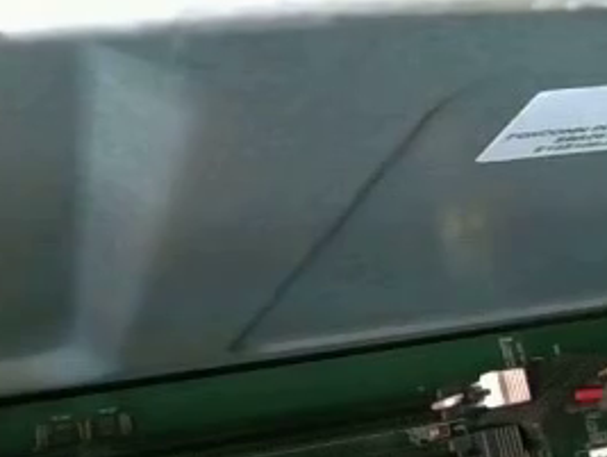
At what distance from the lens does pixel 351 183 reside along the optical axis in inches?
3.65

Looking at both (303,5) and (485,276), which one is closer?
(303,5)

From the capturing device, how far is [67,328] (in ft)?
0.459

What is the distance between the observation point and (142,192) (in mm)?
87

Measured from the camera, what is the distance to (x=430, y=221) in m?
0.111

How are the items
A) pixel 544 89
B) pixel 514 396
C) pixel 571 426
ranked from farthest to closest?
pixel 571 426 > pixel 514 396 > pixel 544 89

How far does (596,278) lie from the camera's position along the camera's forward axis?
6.66 inches

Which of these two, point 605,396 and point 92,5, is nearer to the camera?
point 92,5

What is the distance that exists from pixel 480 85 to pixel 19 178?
42 mm

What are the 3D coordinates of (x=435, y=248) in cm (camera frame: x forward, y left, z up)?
(12.6, -1.8, -0.3)

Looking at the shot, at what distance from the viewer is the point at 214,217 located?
9.4 centimetres

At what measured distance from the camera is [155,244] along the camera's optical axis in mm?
101

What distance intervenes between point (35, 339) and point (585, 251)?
0.089m

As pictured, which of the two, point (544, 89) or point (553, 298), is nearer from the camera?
point (544, 89)

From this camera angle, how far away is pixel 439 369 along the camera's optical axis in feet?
0.624

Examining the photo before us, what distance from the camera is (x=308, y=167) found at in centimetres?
8.6

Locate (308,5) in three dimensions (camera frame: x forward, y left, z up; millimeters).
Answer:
(35, 0, 9)

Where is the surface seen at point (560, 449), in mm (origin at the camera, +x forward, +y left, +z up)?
(192, -54, -46)

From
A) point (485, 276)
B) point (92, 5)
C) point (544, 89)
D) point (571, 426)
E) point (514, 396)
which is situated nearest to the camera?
point (92, 5)

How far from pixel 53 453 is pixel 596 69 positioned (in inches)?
4.97

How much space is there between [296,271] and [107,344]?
0.139 ft

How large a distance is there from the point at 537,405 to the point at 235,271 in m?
0.084
